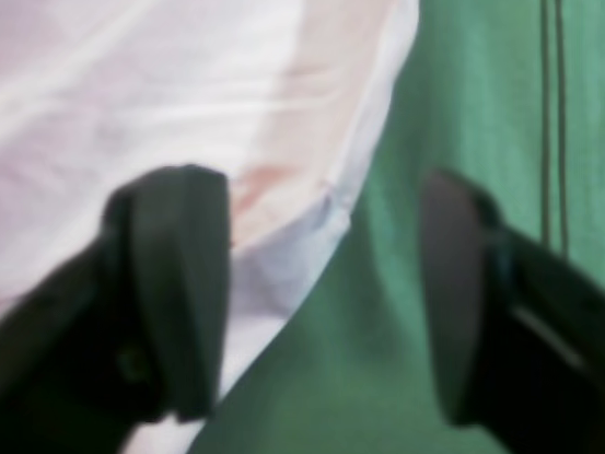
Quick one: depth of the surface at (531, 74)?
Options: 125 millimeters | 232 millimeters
232 millimeters
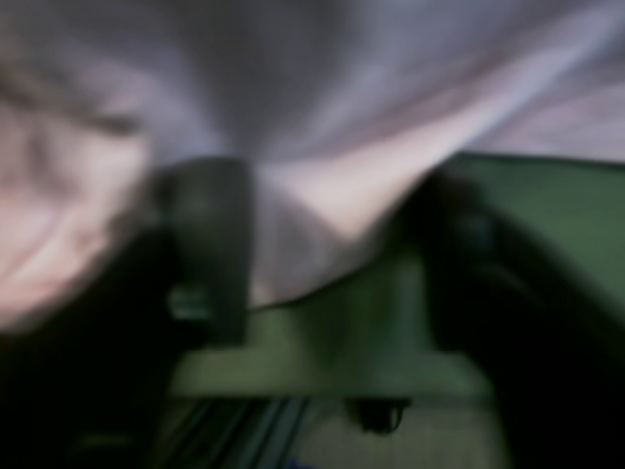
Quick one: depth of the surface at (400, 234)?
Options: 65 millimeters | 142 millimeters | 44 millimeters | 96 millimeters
96 millimeters
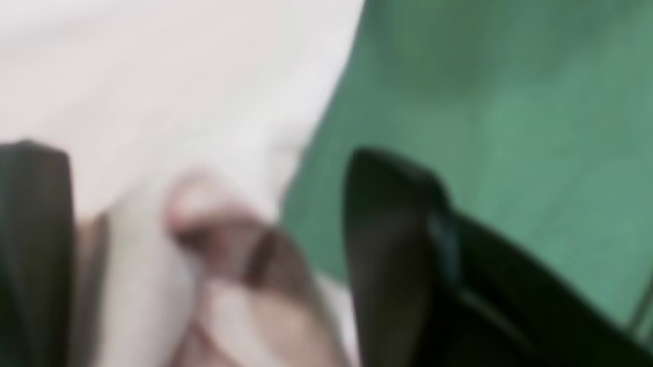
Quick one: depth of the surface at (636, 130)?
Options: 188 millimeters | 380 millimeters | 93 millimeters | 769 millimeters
188 millimeters
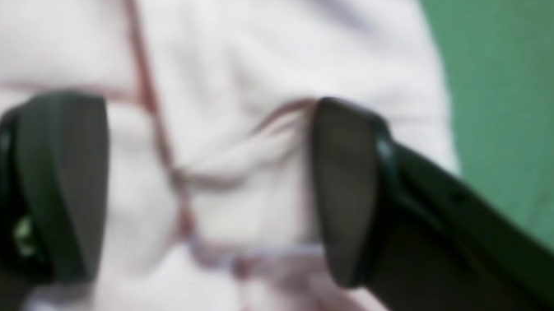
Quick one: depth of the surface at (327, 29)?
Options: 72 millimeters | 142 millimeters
142 millimeters
